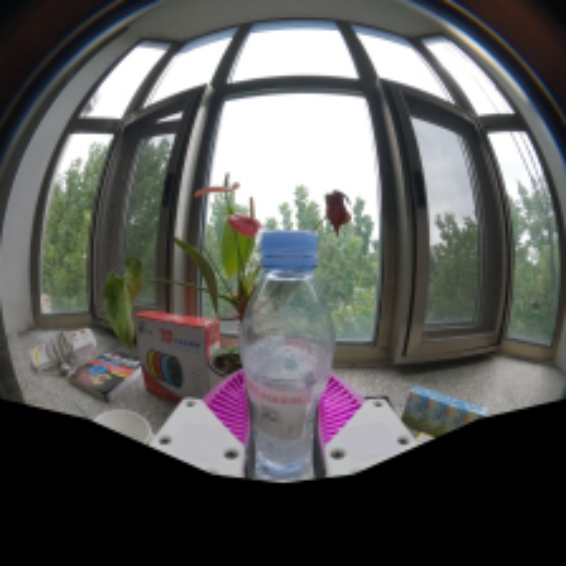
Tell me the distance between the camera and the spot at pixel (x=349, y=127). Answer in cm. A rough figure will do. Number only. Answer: 65
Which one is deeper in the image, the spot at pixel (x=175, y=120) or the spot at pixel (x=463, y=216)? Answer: spot at pixel (x=175, y=120)
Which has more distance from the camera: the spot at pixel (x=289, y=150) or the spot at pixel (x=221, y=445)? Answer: spot at pixel (x=289, y=150)
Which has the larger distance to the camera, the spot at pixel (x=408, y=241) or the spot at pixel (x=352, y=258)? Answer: spot at pixel (x=352, y=258)
